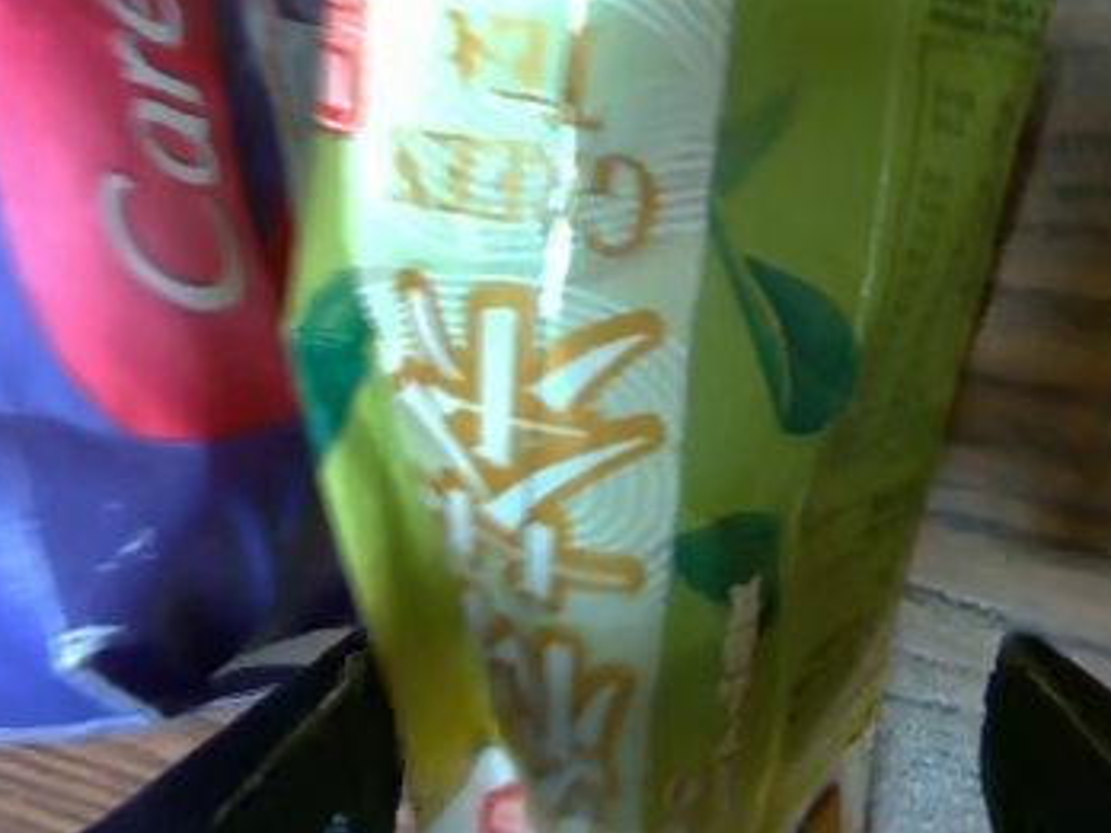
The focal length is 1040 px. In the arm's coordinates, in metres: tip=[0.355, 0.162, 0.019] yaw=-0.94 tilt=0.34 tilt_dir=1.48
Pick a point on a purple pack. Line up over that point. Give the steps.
Purple pack: at (7, 550)
Spot straight below the gripper: (753, 555)
Error right in the picture ≈ -0.047 m
Error up in the picture ≈ 0.018 m
Picture right, in the arm's axes = (cos(yaw), sin(yaw)) = (cos(-0.94), sin(-0.94)) = (0.590, -0.808)
Picture up, in the arm's axes = (-sin(yaw), cos(yaw)) = (0.808, 0.590)
Move = error right · picture right + error up · picture up = -0.047 · (0.590, -0.808) + 0.018 · (0.808, 0.590) = (-0.013, 0.049) m
Goal = tip + move = (0.355, 0.162) + (-0.013, 0.049) = (0.342, 0.211) m
Length of the move = √((-0.013)² + 0.049²) = 0.051 m
Lined up before moving (within 0.02 m)? 0.051 ≥ 0.02, so no
